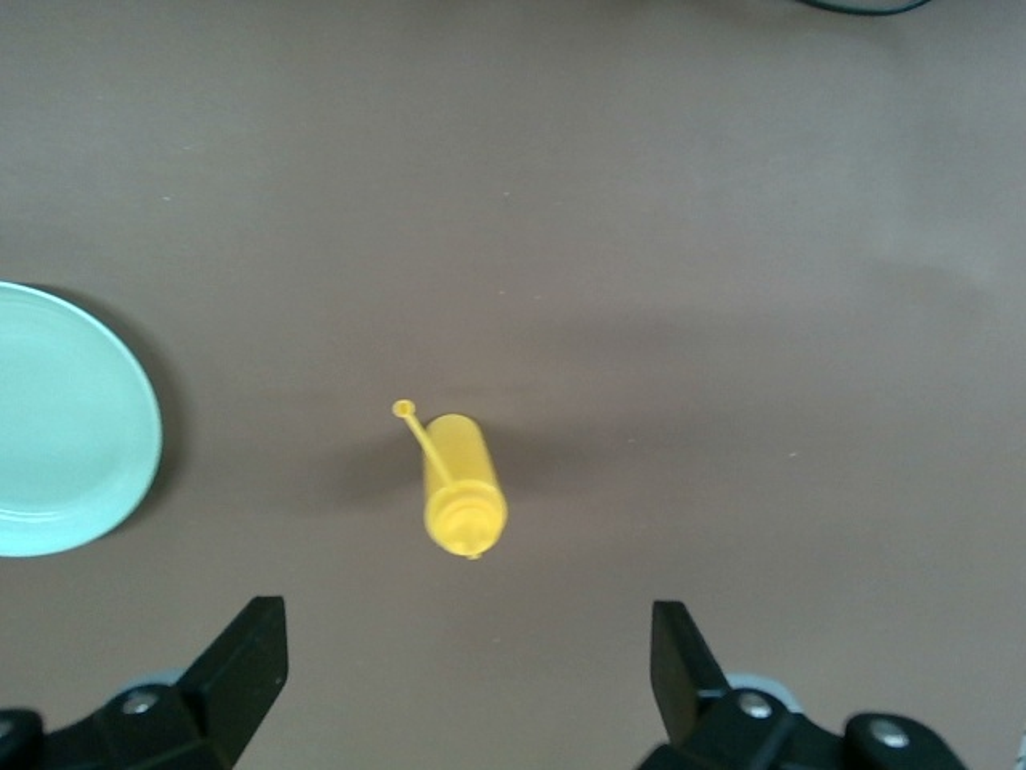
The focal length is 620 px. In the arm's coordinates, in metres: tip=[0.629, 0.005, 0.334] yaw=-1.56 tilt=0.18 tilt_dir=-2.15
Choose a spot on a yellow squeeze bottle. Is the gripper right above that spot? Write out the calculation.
Yellow squeeze bottle: at (465, 504)
Going straight down, the gripper lands at: (433, 372)
Error right in the picture ≈ 0.011 m
Error up in the picture ≈ -0.050 m
Picture right, in the arm's axes = (cos(yaw), sin(yaw)) = (cos(-1.56), sin(-1.56)) = (0.011, -1.000)
Picture up, in the arm's axes = (-sin(yaw), cos(yaw)) = (1.000, 0.011)
Move = error right * picture right + error up * picture up = 0.011 * (0.011, -1.000) + (-0.050) * (1.000, 0.011) = (-0.050, -0.012) m
New position = tip + move = (0.629, 0.005) + (-0.050, -0.012) = (0.579, -0.007) m
Length of the move = sqrt((-0.050)^2 + (-0.012)^2) = 0.051 m
Lined up (within 0.02 m)? 0.051 >= 0.02, so no
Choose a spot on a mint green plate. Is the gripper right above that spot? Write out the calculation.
Mint green plate: at (80, 416)
Going straight down, the gripper lands at: (433, 372)
Error right in the picture ≈ -0.257 m
Error up in the picture ≈ -0.020 m
Picture right, in the arm's axes = (cos(yaw), sin(yaw)) = (cos(-1.56), sin(-1.56)) = (0.011, -1.000)
Picture up, in the arm's axes = (-sin(yaw), cos(yaw)) = (1.000, 0.011)
Move = error right * picture right + error up * picture up = -0.257 * (0.011, -1.000) + (-0.020) * (1.000, 0.011) = (-0.023, 0.257) m
New position = tip + move = (0.629, 0.005) + (-0.023, 0.257) = (0.606, 0.262) m
Length of the move = sqrt((-0.023)^2 + 0.257^2) = 0.258 m
Lined up (within 0.02 m)? 0.258 >= 0.02, so no
